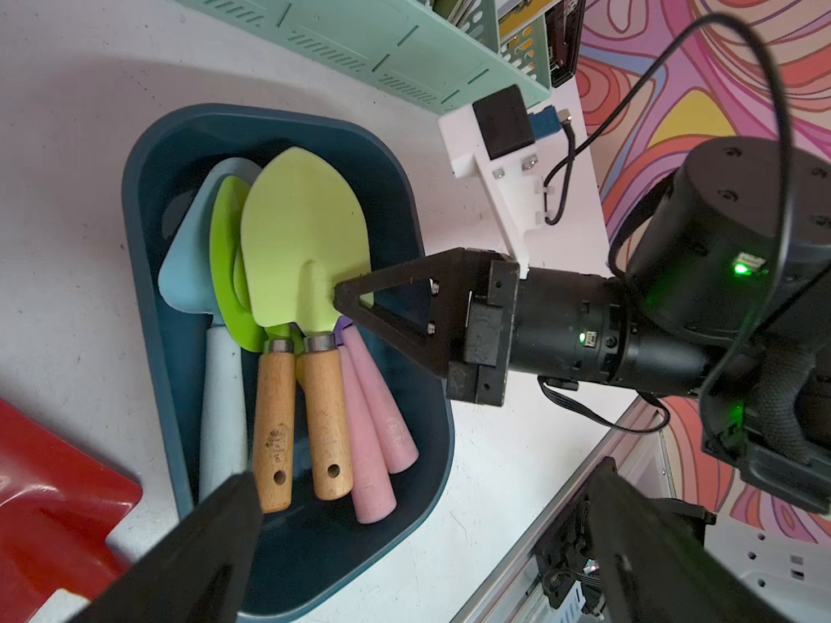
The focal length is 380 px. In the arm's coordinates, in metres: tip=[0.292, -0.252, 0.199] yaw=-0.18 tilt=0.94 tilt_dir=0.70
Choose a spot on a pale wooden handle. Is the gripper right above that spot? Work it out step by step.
Pale wooden handle: pixel (275, 402)
Where the gripper would land: (237, 424)
Offset right in the image ≈ 0.017 m
Offset up in the image ≈ 0.011 m
Image right, in the arm's axes = (cos(yaw), sin(yaw)) = (cos(-0.18), sin(-0.18)) = (0.984, -0.179)
Image up, in the arm's axes = (-sin(yaw), cos(yaw)) = (0.179, 0.984)
Move = offset right × image right + offset up × image up = 0.017 × (0.984, -0.179) + 0.011 × (0.179, 0.984) = (0.019, 0.008) m
Target = tip + move = (0.292, -0.252) + (0.019, 0.008) = (0.311, -0.244) m
Length of the move = √(0.019² + 0.008²) = 0.021 m
Lined up (within 0.02 m)? 0.021 ≥ 0.02, so no
